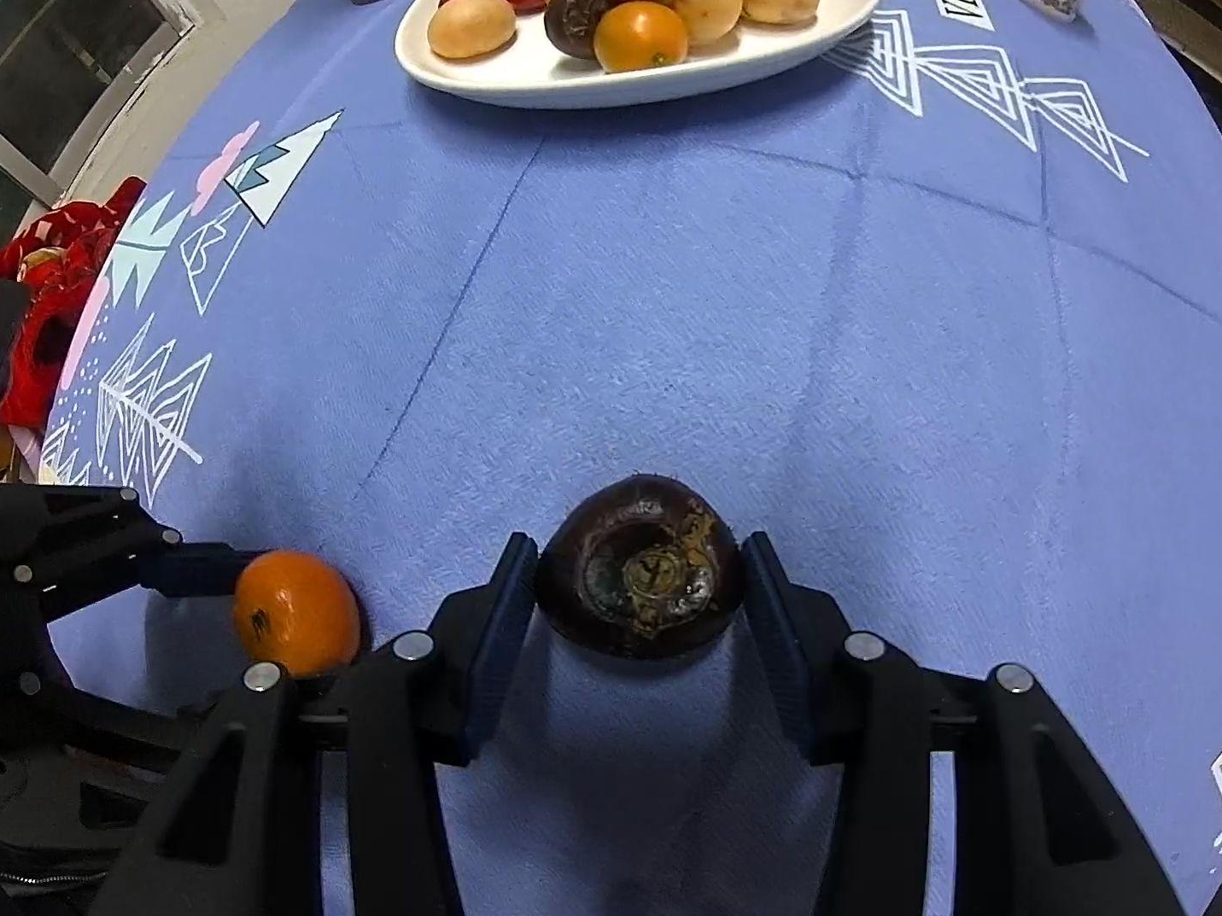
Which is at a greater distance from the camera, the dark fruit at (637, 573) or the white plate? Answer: The white plate
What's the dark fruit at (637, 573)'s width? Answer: 1.7in
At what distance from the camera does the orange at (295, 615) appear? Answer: 4.9in
